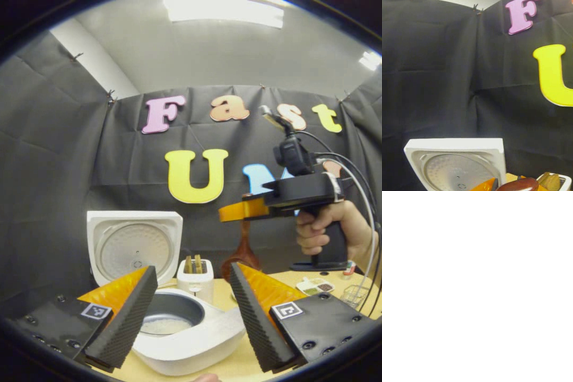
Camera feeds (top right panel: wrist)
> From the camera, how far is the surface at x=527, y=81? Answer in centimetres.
68.7
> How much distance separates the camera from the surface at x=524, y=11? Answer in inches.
28.0
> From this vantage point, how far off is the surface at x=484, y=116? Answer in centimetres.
96.3
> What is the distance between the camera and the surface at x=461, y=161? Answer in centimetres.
27.7
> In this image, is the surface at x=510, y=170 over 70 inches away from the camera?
No.
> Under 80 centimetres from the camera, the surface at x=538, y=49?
Yes.
